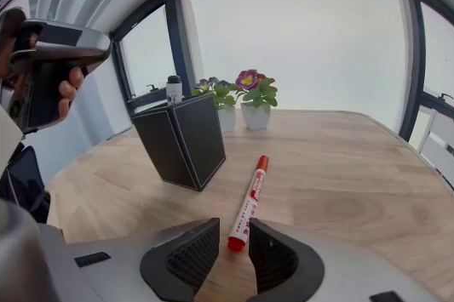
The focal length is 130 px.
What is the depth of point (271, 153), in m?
0.231
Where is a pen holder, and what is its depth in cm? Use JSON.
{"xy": [181, 136], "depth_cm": 12.8}
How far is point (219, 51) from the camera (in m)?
0.732
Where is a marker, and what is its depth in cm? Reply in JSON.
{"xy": [238, 239], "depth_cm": 9.9}
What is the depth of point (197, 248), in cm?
7.3
